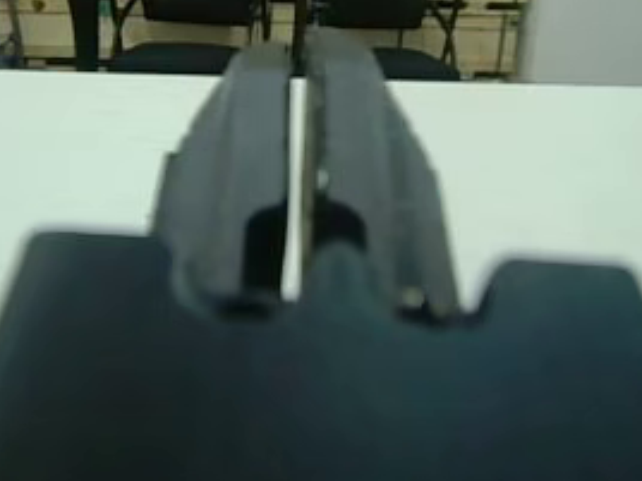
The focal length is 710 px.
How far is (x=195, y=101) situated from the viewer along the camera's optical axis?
0.561 metres

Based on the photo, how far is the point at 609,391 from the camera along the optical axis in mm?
56

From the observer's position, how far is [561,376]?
0.185 feet

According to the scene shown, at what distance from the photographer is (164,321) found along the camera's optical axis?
0.055 metres

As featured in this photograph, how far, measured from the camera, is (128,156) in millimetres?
435

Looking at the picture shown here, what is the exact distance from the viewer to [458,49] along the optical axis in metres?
2.716

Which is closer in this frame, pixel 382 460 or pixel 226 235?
pixel 382 460

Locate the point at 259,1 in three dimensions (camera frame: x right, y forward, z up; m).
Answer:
(-0.239, 2.670, 0.939)

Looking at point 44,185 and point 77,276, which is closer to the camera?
point 77,276

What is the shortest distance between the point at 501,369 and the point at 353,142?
0.034 m

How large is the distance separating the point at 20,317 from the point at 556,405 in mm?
40

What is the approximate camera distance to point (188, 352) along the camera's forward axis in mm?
54

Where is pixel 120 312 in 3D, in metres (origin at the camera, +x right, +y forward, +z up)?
(-0.015, 0.055, -0.005)

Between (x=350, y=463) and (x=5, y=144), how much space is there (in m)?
0.447

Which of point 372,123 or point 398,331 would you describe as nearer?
point 398,331

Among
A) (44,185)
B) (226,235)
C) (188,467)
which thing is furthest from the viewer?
(44,185)

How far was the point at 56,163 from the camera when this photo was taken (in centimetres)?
41.2

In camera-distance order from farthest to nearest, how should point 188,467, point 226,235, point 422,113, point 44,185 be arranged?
point 422,113, point 44,185, point 226,235, point 188,467

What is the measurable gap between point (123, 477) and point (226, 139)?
0.043m

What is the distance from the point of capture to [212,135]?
0.271ft

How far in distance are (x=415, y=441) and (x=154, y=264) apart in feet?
0.080

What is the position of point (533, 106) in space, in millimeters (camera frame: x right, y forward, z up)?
(181, 603, 115)

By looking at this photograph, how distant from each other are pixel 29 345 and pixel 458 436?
3.1 centimetres
